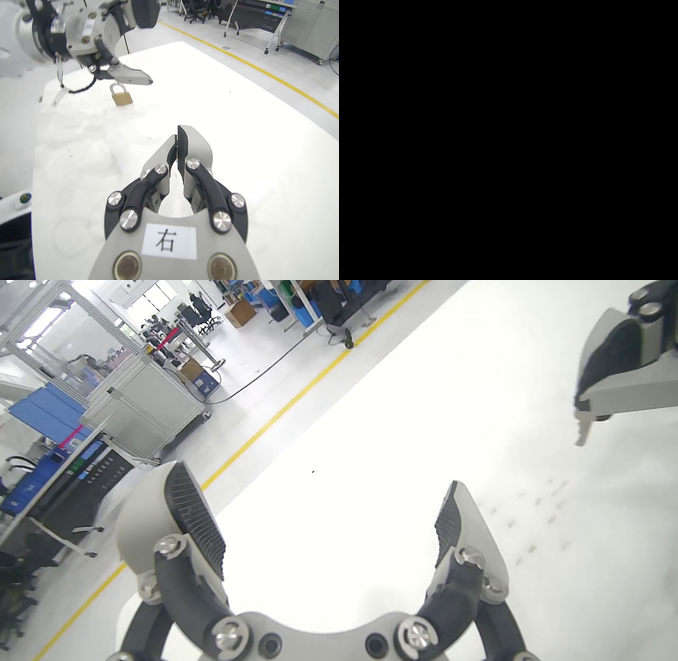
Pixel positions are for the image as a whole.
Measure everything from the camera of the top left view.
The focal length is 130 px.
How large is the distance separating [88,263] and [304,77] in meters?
2.605

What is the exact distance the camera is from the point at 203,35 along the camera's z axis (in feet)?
8.858

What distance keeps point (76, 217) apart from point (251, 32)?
3.879 metres

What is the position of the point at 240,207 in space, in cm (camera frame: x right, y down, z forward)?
(3.2, 3.6, 6.1)

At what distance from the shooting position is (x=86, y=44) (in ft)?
0.493

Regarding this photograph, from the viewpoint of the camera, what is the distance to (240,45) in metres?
2.303

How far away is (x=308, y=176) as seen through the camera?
208mm

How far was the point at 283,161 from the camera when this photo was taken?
8.91 inches

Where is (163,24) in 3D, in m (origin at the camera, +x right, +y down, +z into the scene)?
(-0.298, -2.844, 3.284)

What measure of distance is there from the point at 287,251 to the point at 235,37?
3.385 metres

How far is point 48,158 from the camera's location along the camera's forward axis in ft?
0.857

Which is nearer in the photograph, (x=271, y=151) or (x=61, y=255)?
(x=61, y=255)

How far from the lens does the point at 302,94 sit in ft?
4.797

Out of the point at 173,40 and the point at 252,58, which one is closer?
the point at 252,58

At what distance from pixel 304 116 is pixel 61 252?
53.1cm

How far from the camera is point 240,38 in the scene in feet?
8.203

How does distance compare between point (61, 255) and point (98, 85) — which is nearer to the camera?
point (61, 255)
